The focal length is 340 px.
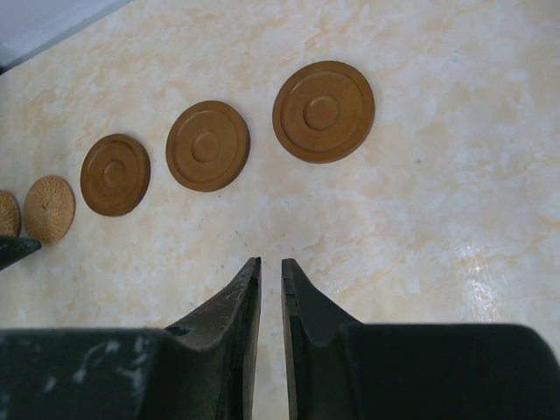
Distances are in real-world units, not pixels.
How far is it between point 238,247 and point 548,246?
29.5 cm

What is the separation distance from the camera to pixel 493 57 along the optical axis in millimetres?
322

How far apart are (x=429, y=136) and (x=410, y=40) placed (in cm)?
10.4

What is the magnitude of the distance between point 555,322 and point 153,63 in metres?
0.525

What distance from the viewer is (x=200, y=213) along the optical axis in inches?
16.08

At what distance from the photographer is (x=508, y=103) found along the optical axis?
0.314m

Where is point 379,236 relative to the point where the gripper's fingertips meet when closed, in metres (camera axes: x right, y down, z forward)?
(0.102, 0.003, 0.190)

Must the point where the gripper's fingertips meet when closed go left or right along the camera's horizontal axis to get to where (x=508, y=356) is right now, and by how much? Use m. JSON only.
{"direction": "right", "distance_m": 0.026}

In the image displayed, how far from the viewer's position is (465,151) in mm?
322

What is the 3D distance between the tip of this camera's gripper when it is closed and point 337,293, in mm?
217

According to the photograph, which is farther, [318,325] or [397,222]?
[397,222]

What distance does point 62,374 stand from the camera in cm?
3.1

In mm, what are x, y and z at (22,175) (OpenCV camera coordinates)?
(-392, -57, 516)

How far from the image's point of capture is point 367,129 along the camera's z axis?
1.131ft

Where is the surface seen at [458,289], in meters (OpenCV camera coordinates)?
(0.163, 0.070, 0.312)

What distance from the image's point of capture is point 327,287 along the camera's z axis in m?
0.351

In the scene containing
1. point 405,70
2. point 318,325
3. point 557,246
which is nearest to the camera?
point 318,325

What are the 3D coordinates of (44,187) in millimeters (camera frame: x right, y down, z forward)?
(-342, -37, 491)

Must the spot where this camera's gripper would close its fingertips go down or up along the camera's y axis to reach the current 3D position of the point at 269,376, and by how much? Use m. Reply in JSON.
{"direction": "down", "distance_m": 0.153}

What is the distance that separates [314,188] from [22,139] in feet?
1.548

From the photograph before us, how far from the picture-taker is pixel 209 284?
0.395m

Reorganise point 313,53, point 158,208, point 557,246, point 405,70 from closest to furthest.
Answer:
point 557,246 < point 405,70 < point 313,53 < point 158,208

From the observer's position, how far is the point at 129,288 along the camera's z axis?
431mm

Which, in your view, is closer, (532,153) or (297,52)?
(532,153)

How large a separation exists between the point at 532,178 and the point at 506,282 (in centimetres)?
9.6

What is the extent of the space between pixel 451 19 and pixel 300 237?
266 mm
